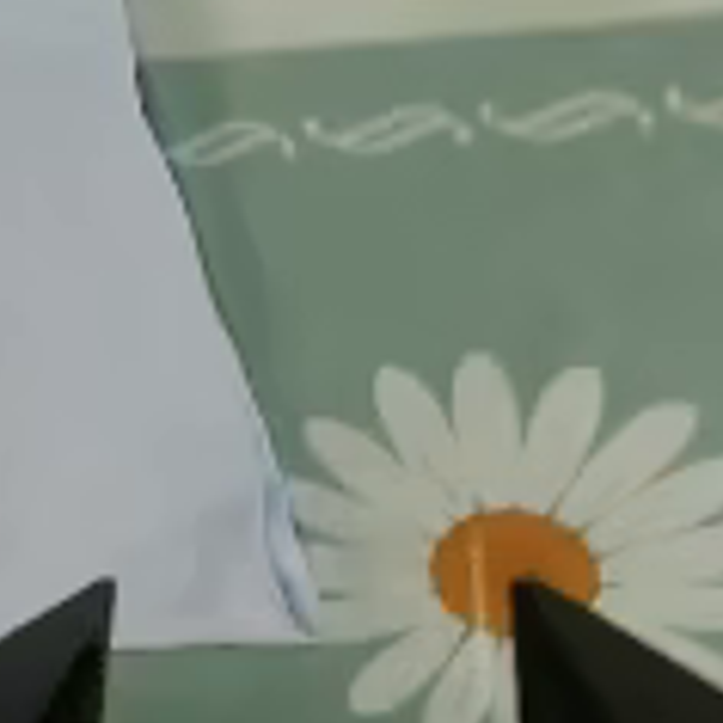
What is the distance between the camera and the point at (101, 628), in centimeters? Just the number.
18.0

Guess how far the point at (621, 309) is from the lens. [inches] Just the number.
11.7

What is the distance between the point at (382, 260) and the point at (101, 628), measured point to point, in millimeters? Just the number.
138

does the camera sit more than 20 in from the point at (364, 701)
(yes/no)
No

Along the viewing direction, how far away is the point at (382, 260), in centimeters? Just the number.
30.0

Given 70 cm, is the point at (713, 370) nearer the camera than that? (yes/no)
Yes

